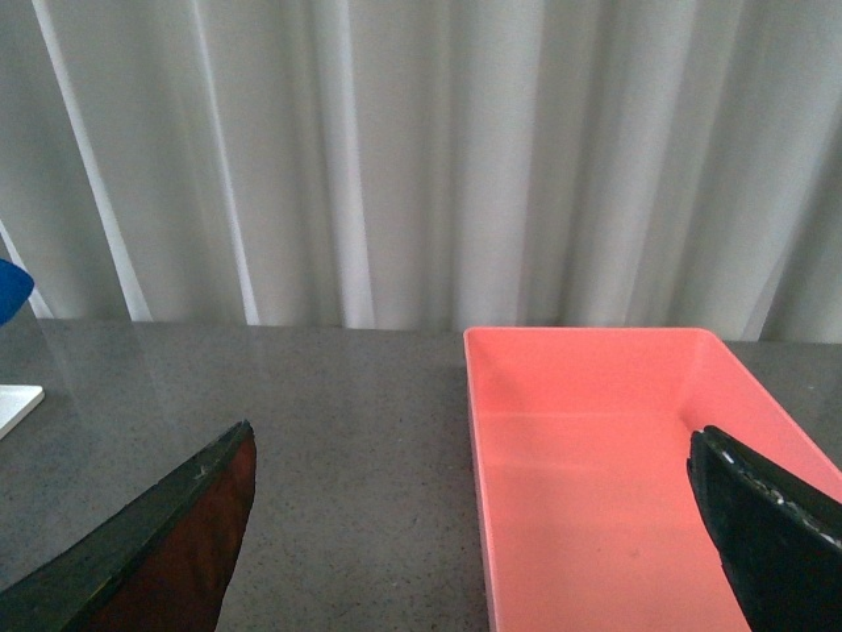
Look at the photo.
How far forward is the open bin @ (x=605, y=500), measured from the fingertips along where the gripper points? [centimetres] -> roughly 23.3 centimetres
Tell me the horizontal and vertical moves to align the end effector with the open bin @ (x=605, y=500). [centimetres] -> right 14.8 centimetres, down 28.4 centimetres
